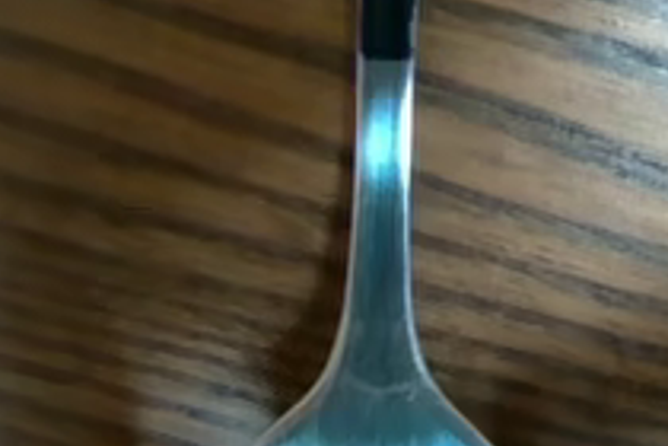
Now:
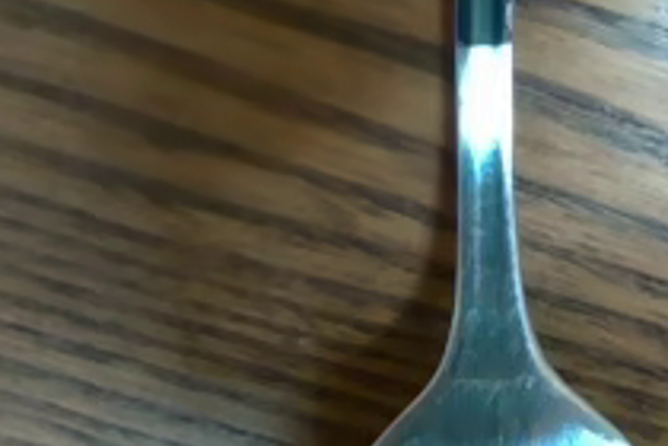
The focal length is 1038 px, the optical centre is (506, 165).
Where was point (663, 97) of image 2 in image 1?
[610, 107]
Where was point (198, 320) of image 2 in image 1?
[156, 338]
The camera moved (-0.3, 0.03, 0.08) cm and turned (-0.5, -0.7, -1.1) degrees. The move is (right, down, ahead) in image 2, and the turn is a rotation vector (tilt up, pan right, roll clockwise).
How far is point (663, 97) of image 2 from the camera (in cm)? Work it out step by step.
Match in image 1: (610, 107)
Lens distortion: small
Without the rotation = (610, 107) rotated by (0.5, 0.7, 1.1) degrees = (624, 100)
Parallax in x = 624 - 663 = -39 px
Pixels from centre = 624 - 506 = 118 px
Depth = (focal length * move right - pixels from centre * move ahead) / parallax = (1038 * (-0.3) - 118 * 0.08) / (-39) = (-311.4 - 9.44) / (-39) = -320.84 / (-39) = 8.2 cm
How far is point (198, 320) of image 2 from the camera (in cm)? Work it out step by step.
Match in image 1: (156, 338)
Lens distortion: small
Without the rotation = (156, 338) rotated by (0.5, 0.7, 1.1) degrees = (167, 321)
Parallax in x = 167 - 198 = -31 px
Pixels from centre = 167 - 506 = -339 px
Depth = (focal length * move right - pixels from centre * move ahead) / parallax = (1038 * (-0.3) - (-339) * 0.08) / (-31) = (-311.4 - (-27.12)) / (-31) = -284.28 / (-31) = 9.2 cm
